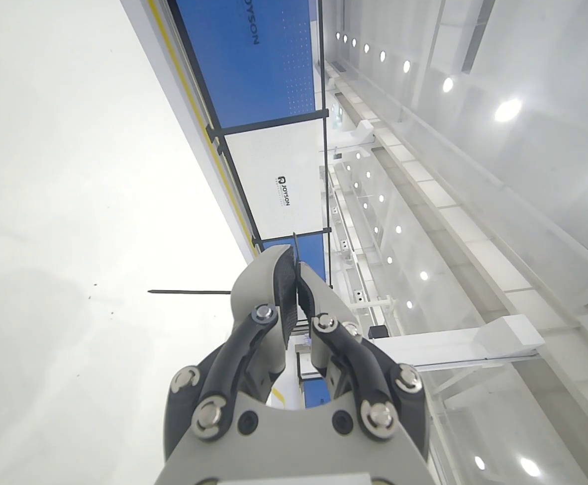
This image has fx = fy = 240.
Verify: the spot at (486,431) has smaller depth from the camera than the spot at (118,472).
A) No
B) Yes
A
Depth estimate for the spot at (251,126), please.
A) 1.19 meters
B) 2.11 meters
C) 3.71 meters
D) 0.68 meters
B
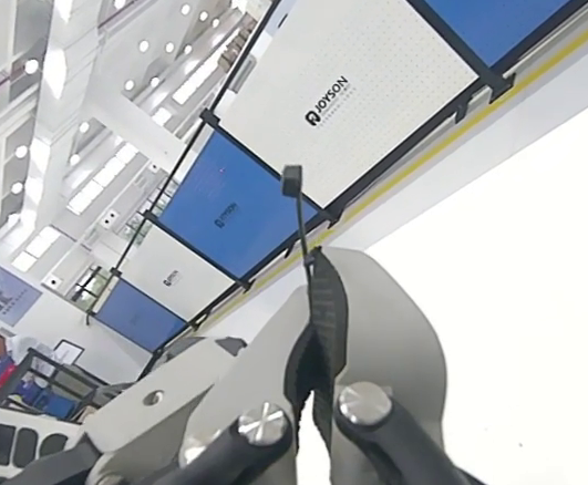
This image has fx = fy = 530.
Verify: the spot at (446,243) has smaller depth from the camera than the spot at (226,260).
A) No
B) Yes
B
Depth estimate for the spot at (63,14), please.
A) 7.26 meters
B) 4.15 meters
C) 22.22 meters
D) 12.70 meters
A
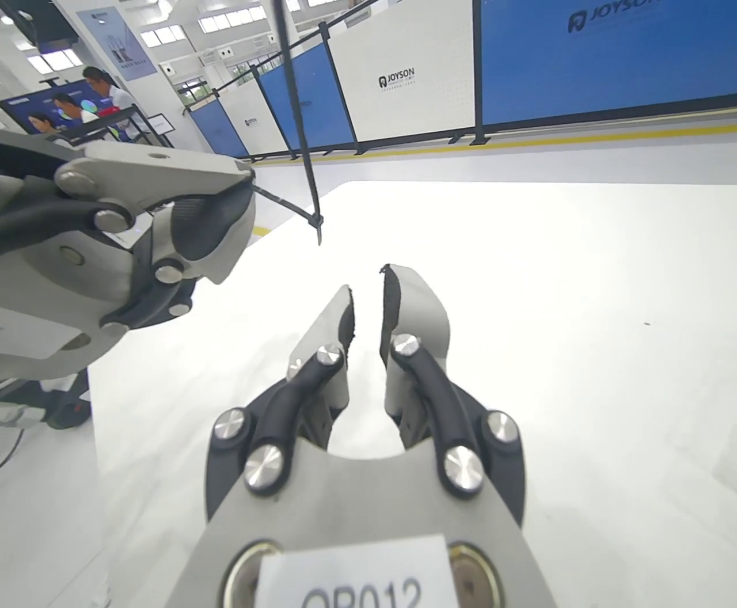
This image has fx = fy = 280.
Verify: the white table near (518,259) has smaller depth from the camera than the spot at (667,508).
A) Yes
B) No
B
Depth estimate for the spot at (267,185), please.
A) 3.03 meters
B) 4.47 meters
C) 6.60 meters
A
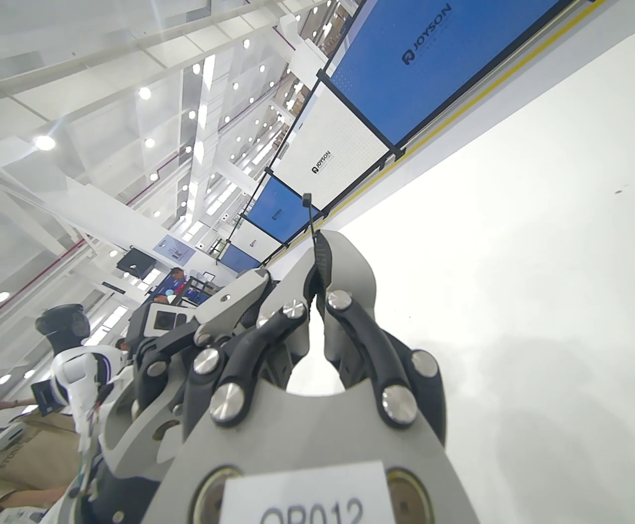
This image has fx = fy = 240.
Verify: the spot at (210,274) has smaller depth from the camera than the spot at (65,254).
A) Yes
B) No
A
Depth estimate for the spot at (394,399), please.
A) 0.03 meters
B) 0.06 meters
B
